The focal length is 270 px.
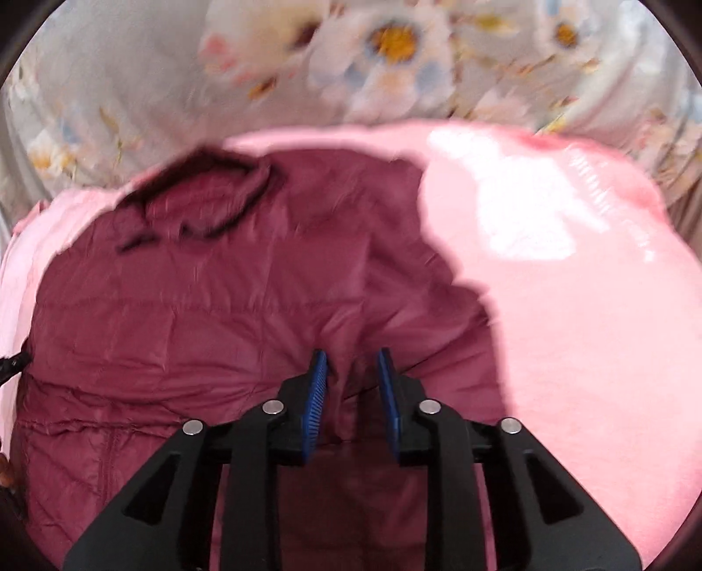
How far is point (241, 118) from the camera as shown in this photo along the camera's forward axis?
1.084 feet

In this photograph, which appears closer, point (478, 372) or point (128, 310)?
point (478, 372)

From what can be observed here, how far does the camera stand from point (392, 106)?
349 millimetres

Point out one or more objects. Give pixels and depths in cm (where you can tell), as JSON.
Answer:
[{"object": "dark strap", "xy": [13, 363]}, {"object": "pink blanket", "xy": [571, 308], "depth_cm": 15.8}]

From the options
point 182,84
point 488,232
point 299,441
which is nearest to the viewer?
point 299,441

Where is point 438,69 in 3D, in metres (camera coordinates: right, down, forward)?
(0.129, -0.315, 0.286)

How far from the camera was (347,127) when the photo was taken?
1.245 feet

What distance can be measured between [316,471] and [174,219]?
28.7cm

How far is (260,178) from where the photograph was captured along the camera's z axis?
0.23 meters

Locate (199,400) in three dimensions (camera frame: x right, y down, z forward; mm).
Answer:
(-86, 66, 126)

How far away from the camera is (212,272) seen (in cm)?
18.2

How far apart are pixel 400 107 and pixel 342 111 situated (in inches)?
3.58

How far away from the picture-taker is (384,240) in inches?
6.47

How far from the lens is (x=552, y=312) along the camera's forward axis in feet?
0.52

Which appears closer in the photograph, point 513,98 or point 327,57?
point 327,57

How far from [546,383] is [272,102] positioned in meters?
0.45

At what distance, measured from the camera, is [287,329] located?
148 mm
